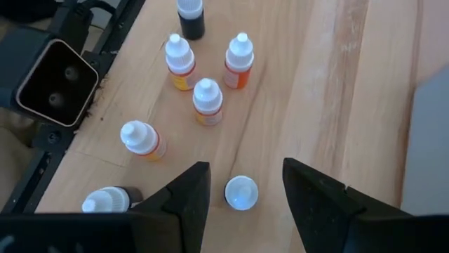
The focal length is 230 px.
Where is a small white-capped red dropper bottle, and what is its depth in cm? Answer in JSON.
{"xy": [239, 53], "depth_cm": 13.5}
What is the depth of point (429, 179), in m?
0.135
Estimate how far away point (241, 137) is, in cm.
16.2
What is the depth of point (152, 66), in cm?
17.5
